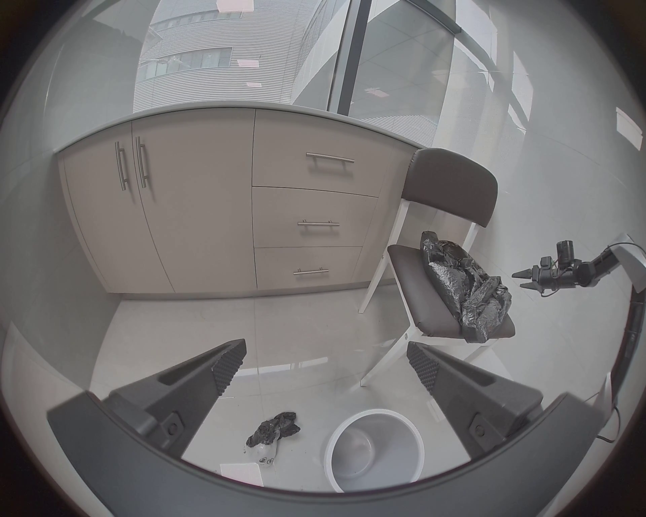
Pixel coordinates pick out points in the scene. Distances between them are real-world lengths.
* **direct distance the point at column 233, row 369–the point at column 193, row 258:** 64.6 centimeters.
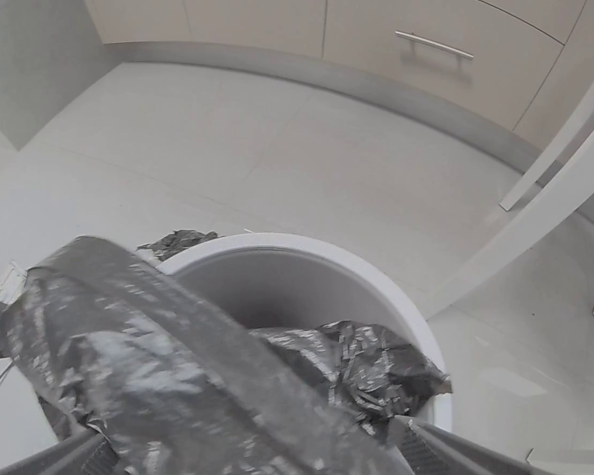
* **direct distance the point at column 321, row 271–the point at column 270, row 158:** 43.9 centimeters.
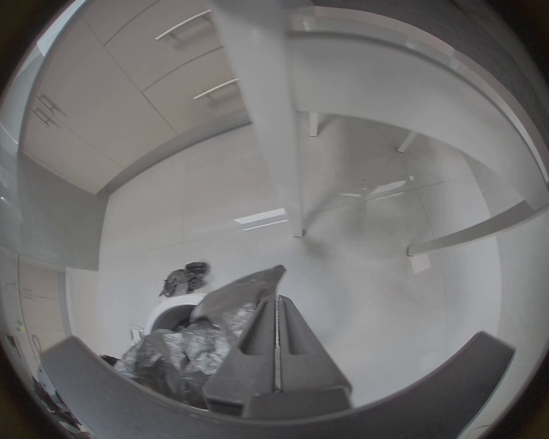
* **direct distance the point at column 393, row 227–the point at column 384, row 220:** 3.4 centimeters.
